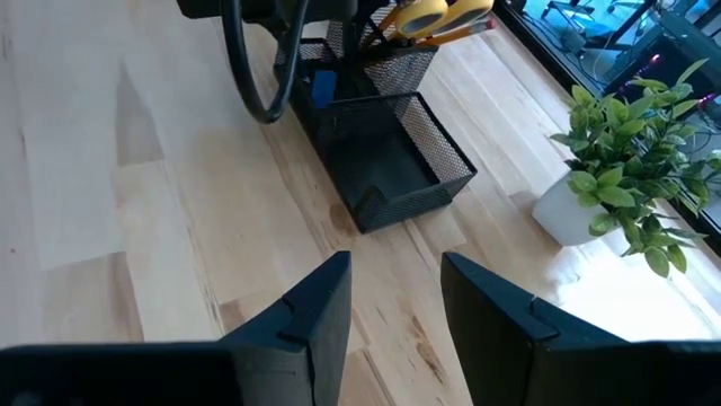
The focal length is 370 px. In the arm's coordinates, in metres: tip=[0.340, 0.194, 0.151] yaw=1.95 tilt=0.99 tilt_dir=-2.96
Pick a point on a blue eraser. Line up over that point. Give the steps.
Blue eraser: at (323, 84)
Going straight down, the gripper lands at: (310, 367)
Error right in the image ≈ -0.013 m (measured in the arm's xy plane; from this camera angle, the point appears right of the landing spot)
Error up in the image ≈ 0.254 m
Image right, in the arm's axes = (cos(yaw), sin(yaw)) = (cos(1.95), sin(1.95)) = (-0.370, 0.929)
Image up, in the arm's axes = (-sin(yaw), cos(yaw)) = (-0.929, -0.370)
Move = error right × image right + error up × image up = -0.013 × (-0.370, 0.929) + 0.254 × (-0.929, -0.370) = (-0.231, -0.106) m
New position = tip + move = (0.340, 0.194) + (-0.231, -0.106) = (0.109, 0.088) m
Length of the move = √((-0.231)² + (-0.106)²) = 0.254 m
Lined up to begin with (within 0.02 m)? 0.254 ≥ 0.02, so no
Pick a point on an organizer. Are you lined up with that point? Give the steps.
Organizer: at (399, 167)
Going straight down, the gripper lands at: (310, 367)
Error right in the image ≈ 0.074 m
Error up in the image ≈ 0.191 m
Image right, in the arm's axes = (cos(yaw), sin(yaw)) = (cos(1.95), sin(1.95)) = (-0.370, 0.929)
Image up, in the arm's axes = (-sin(yaw), cos(yaw)) = (-0.929, -0.370)
Move = error right × image right + error up × image up = 0.074 × (-0.370, 0.929) + 0.191 × (-0.929, -0.370) = (-0.205, -0.002) m
New position = tip + move = (0.340, 0.194) + (-0.205, -0.002) = (0.135, 0.192) m
Length of the move = √((-0.205)² + (-0.002)²) = 0.205 m
Lined up (within 0.02 m)? 0.205 ≥ 0.02, so no
